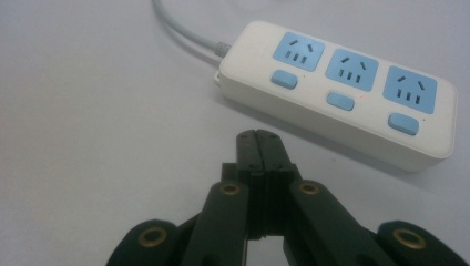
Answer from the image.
Is there more horizontal room between the white power strip at (377, 105) and the left edge of the photo than between it and the right edge? yes
Where would you grab the white power strip at (377, 105), its left or right side, to pull it out toward the nearest side edge of the image? right
If you stood opposite the camera facing the lens, which side is the small button at (401, 123) on, right or left? left
